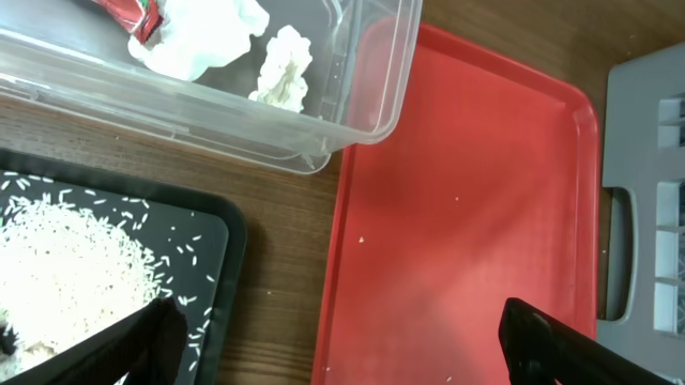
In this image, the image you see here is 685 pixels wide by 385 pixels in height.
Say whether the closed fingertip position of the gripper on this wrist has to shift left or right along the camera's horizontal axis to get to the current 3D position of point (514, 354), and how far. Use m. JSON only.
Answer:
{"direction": "right", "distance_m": 0.045}

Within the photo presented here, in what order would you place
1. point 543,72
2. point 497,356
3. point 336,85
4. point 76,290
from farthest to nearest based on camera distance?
point 543,72, point 497,356, point 336,85, point 76,290

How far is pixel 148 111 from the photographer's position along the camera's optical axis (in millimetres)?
238

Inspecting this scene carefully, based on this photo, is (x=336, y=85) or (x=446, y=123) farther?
(x=446, y=123)

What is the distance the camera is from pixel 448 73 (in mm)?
339

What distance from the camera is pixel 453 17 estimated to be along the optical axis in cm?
35.0

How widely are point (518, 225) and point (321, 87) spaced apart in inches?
9.34

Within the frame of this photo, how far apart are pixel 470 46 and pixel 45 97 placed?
34.6 cm

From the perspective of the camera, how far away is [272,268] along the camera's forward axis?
0.862ft

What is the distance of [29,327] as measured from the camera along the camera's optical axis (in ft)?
0.68

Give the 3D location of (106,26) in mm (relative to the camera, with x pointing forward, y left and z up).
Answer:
(239, 165, 117)

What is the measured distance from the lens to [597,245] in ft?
1.27

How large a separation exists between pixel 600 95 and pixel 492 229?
24.6 centimetres

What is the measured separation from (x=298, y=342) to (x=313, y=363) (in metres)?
0.02

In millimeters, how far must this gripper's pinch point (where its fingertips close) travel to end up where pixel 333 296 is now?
186

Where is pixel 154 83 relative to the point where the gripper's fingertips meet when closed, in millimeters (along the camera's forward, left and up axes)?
(65, 86, 85)

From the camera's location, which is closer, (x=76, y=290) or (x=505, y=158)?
(x=76, y=290)

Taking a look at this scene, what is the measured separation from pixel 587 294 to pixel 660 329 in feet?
0.20

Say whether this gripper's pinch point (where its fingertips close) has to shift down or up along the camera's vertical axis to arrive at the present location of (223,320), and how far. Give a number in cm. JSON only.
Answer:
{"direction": "down", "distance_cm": 5.5}

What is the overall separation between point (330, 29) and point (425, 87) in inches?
4.02

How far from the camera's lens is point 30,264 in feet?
0.69

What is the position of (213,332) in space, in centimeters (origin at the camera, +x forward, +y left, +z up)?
(24.1, 9.0, -9.6)

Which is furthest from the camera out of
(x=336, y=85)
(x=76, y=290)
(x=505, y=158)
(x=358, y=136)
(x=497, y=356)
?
(x=505, y=158)

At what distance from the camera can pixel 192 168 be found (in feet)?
0.82

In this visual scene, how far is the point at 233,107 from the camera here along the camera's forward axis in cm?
16.7

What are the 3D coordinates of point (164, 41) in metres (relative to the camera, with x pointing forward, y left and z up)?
(0.235, 0.122, 0.104)
